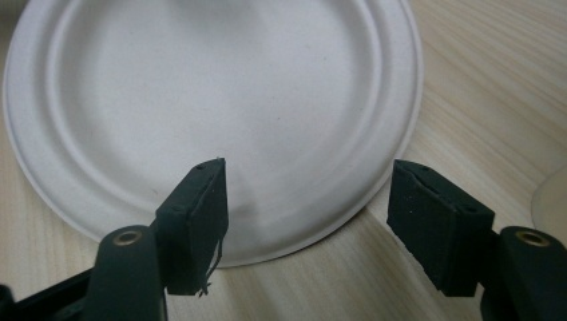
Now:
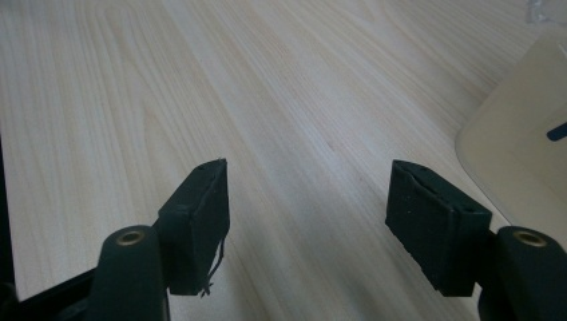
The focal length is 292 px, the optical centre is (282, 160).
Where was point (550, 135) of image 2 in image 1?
out of view
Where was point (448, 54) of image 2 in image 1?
[500, 74]
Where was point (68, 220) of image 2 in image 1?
out of view
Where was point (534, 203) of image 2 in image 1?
out of view
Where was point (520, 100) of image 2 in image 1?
out of view
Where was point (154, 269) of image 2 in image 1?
on the gripper
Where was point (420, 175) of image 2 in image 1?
on the gripper
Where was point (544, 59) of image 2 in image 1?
out of view
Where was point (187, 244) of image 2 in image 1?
on the gripper
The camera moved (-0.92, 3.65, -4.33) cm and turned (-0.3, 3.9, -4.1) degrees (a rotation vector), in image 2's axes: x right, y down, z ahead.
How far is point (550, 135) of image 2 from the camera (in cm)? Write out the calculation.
Match in image 1: out of view, so can't triangulate
Estimated depth ≈ 10.9 cm
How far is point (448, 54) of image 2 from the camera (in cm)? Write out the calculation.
Match in image 1: (500, 74)
Lens distortion: small
With the camera's turn undone = (500, 74) rotated by (0.3, -3.9, 4.1) degrees = (476, 91)
Disparity in y = 91 - 54 = 37 px
Pixels from centre = 91 - 160 = -69 px
Depth = (focal length · move down - pixels from centre · move ahead) / disparity = (292 · 3.65 - (-69) · (-4.33)) / 37 = (1065.8 - 298.77) / 37 = 767.03 / 37 = 20.7 cm
